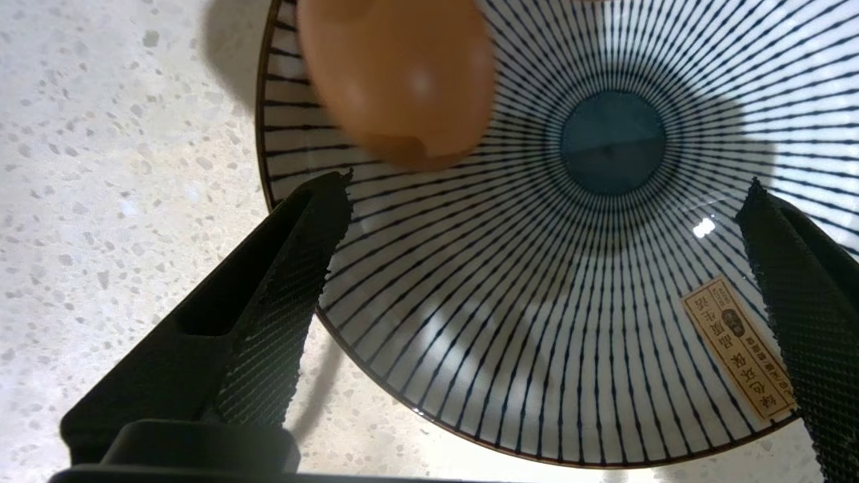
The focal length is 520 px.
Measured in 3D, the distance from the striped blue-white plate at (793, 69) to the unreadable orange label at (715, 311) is 72 mm.
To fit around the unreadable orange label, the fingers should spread 13 mm.
